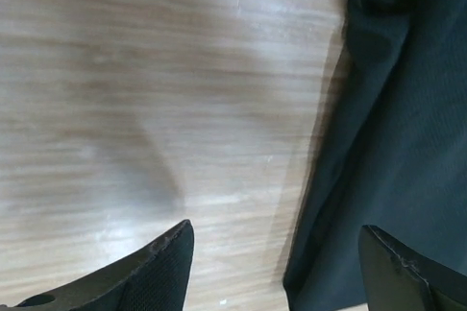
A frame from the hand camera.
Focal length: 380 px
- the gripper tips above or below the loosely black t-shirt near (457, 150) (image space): Below.
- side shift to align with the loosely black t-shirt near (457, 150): Right 3.4 in.
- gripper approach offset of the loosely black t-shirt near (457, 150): 1.8 in.
